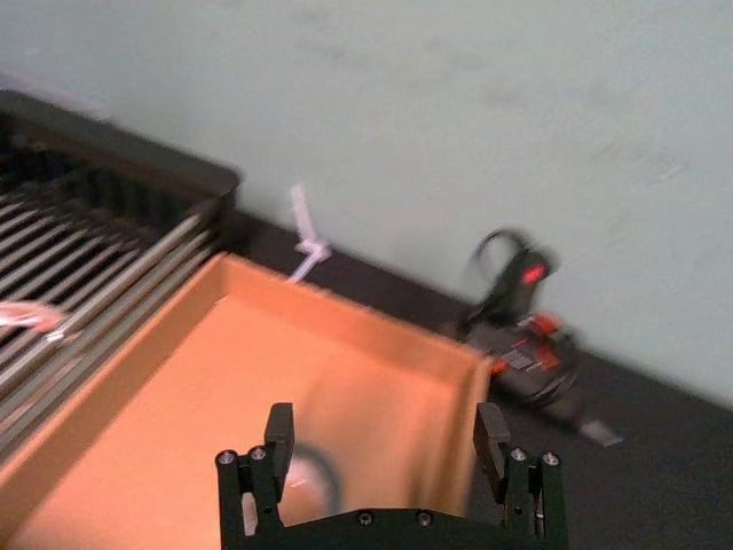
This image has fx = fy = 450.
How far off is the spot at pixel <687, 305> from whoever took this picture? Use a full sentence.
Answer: The z-distance from the camera to the spot at pixel <687, 305> is 33.6 centimetres.
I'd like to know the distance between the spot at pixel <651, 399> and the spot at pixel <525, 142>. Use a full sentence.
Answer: The segment joining the spot at pixel <651, 399> and the spot at pixel <525, 142> has a length of 22.2 centimetres.
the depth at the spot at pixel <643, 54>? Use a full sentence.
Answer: Measured from the camera, the spot at pixel <643, 54> is 25.8 centimetres away.
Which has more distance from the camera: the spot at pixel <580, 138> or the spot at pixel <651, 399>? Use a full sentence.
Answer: Of the pair the spot at pixel <651, 399> and the spot at pixel <580, 138>, the one farther out is the spot at pixel <651, 399>.
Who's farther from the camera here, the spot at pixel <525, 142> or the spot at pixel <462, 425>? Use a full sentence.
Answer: Between the spot at pixel <525, 142> and the spot at pixel <462, 425>, the greater distance from the camera belongs to the spot at pixel <525, 142>.
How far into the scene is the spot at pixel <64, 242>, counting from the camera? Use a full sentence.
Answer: The depth of the spot at pixel <64, 242> is 34.2 centimetres.
